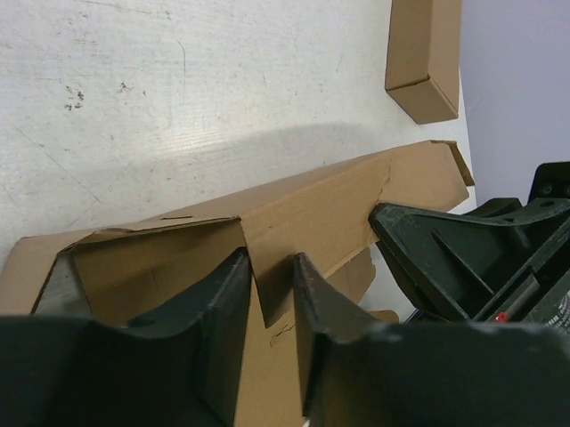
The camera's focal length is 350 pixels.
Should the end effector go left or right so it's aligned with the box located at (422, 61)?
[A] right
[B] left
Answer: A
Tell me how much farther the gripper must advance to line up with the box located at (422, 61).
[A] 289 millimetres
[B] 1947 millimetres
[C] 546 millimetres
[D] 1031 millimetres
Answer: A
